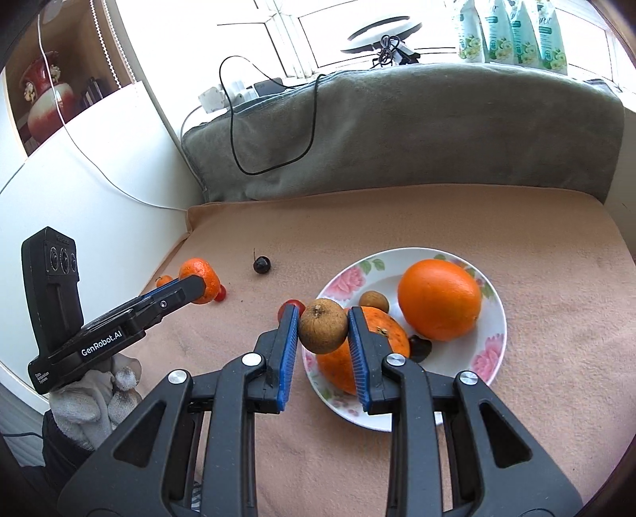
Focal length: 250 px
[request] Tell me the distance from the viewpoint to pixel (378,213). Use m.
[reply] ~0.346 meters.
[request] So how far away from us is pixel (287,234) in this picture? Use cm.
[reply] ~38.4 centimeters.
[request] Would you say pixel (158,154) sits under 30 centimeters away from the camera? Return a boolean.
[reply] False
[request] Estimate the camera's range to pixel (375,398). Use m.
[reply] ~0.065 meters.
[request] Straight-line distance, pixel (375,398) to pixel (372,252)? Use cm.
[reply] ~24.4 centimeters.
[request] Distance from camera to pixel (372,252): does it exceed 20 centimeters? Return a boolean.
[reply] True
